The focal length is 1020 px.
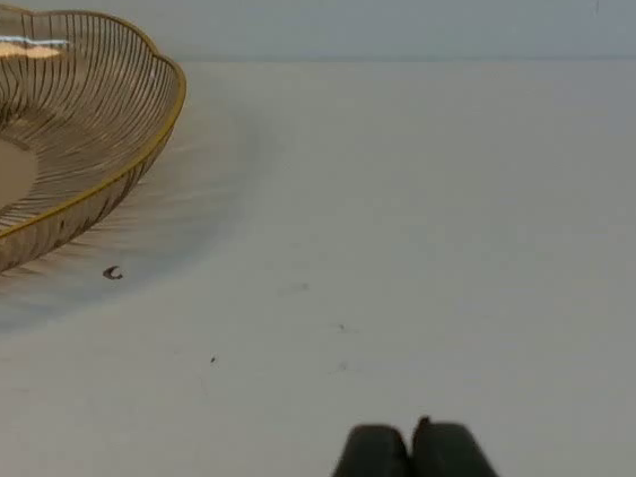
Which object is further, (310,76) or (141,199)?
(310,76)

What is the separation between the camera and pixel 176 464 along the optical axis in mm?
323

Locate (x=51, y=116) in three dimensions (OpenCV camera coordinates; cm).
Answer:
(-13.0, -6.0, 51.1)

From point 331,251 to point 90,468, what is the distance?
0.444ft

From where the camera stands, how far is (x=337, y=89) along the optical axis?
1.776 feet

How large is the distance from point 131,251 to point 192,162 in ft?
0.248

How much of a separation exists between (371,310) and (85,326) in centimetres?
10.6

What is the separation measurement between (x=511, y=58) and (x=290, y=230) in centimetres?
20.2

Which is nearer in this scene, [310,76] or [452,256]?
[452,256]

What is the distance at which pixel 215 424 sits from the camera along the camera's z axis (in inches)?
13.25

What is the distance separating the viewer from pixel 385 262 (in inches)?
15.97

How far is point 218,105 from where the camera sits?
535 mm

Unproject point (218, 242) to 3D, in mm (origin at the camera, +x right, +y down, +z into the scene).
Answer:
(-41, 2, 427)

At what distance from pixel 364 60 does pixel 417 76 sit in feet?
0.122

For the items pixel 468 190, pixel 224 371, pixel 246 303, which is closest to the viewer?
pixel 224 371

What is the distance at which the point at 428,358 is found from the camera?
14.00 inches

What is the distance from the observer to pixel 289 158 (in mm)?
482

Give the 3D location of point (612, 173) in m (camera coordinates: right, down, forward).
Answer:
(0.132, -0.029, 0.452)

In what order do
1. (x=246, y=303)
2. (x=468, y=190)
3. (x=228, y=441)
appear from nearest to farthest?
(x=228, y=441) → (x=246, y=303) → (x=468, y=190)

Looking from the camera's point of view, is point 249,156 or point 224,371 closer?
point 224,371

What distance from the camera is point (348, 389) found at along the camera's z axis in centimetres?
34.5

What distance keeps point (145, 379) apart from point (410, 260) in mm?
115

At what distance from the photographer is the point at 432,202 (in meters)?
0.440
